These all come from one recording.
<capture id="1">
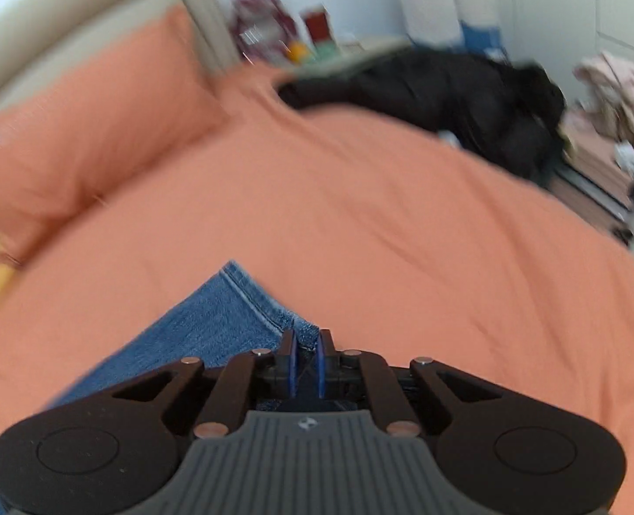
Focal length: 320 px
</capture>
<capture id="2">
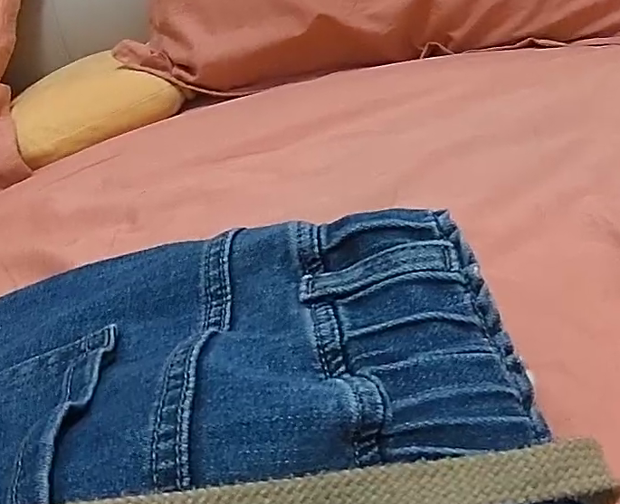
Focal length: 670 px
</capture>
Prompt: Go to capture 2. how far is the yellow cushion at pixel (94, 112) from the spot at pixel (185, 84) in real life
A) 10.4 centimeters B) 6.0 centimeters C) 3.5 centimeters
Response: A

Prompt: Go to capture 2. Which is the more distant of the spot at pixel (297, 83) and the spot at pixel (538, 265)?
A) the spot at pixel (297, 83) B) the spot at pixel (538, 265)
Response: A

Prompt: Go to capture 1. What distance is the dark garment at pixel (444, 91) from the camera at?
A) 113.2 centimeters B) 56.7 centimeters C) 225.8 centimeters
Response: B

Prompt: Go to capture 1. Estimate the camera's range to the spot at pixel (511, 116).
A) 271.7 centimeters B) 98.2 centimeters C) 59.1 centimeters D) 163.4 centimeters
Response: C

